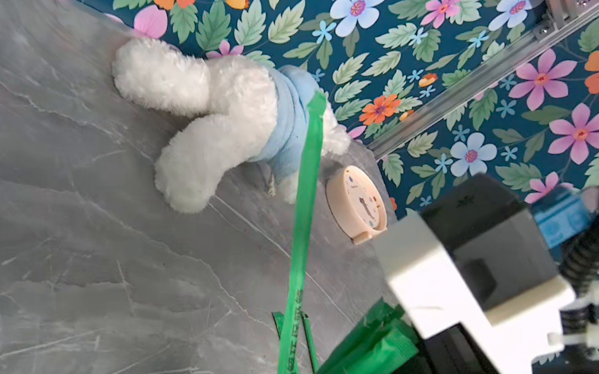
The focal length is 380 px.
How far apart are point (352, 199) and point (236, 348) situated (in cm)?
35.2

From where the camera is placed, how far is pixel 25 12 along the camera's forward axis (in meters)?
0.37

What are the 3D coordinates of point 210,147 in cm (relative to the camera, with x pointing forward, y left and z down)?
(38.2, 9.2, -3.5)

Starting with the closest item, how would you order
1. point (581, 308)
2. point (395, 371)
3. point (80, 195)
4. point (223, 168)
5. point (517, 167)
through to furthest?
point (581, 308)
point (395, 371)
point (80, 195)
point (223, 168)
point (517, 167)

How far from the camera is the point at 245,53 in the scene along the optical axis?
0.59 m

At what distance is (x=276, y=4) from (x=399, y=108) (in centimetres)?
40.2

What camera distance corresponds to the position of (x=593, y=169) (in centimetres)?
70.2

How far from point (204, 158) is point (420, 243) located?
28.9cm

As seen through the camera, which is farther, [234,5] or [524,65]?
[524,65]

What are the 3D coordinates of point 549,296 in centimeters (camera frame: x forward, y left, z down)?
(11.8, -7.5, 3.2)

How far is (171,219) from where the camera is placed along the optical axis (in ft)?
1.25

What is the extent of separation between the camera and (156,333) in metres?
0.31

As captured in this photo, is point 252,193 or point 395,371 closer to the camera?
point 395,371

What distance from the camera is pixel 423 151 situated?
2.976 ft

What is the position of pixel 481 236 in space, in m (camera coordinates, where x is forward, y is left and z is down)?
(0.116, -0.054, 0.015)

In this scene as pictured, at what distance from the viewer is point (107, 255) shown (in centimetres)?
31.1

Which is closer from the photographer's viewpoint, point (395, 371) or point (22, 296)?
point (395, 371)

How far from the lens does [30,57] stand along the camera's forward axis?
1.156ft

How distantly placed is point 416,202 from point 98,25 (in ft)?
2.33

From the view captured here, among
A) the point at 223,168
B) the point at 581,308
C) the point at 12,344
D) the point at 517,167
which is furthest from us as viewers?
the point at 517,167

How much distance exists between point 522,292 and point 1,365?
0.965 feet

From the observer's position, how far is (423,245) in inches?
4.76

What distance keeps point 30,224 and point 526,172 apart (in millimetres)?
807
